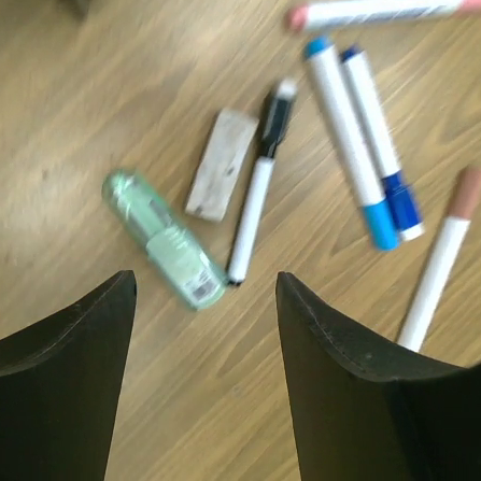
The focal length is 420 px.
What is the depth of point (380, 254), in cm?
25.3
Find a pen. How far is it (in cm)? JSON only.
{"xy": [279, 104], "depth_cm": 21.1}
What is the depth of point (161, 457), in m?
0.258
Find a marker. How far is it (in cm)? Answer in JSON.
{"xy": [320, 53], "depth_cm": 21.2}
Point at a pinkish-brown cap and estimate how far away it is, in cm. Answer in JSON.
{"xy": [472, 180], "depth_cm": 24.8}
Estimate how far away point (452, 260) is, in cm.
25.1
